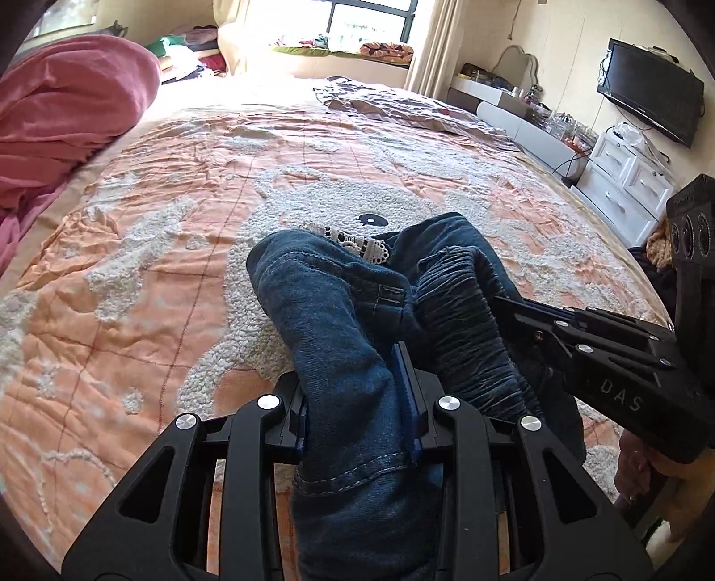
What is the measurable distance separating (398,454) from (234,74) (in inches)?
99.45

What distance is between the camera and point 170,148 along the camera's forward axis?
1.205 ft

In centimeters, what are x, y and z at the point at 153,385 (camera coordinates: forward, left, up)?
(13.0, 12.8, -6.3)

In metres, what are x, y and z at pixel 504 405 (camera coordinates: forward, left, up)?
(0.096, -0.062, -0.051)

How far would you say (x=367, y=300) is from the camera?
132mm

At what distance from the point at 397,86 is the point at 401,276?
284.3 centimetres

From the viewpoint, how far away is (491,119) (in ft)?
5.469

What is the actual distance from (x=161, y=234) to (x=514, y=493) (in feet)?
0.986

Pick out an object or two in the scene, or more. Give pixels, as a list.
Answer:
- wall TV [648, 90]

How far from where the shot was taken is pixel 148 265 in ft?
0.605

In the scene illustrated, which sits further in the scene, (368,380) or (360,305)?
(360,305)

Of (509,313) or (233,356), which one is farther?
(233,356)

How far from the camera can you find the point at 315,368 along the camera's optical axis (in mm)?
90

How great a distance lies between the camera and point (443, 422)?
0.231 ft

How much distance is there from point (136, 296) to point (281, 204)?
0.175 meters

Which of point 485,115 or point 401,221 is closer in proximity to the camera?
point 401,221

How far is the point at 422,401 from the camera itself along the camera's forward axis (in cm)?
7.9

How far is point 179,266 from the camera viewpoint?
19.4 cm
